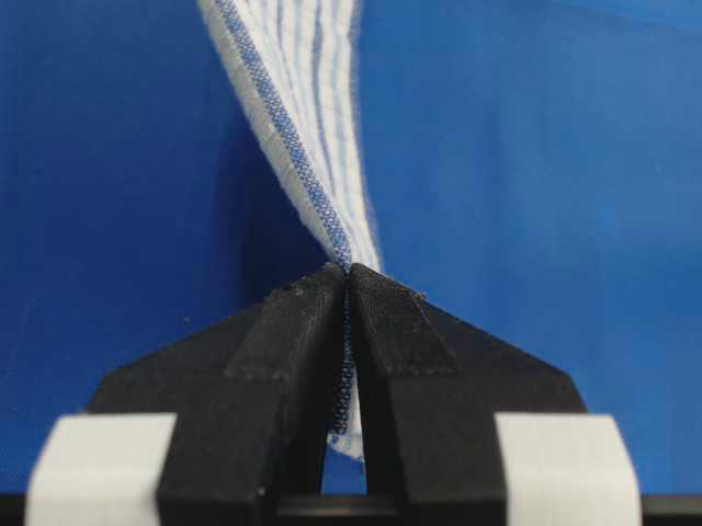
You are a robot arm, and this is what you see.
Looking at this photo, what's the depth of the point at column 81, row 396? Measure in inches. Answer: That's 10.4 inches.
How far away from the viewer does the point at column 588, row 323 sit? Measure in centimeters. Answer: Roughly 32.1 centimeters.
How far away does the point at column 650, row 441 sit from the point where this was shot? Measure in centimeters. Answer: Around 31.3 centimeters.
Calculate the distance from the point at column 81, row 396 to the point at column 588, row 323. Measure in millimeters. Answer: Just about 221 millimeters.
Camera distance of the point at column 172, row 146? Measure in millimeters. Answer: Roughly 297 millimeters.
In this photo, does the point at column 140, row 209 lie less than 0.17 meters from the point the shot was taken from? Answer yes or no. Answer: No.
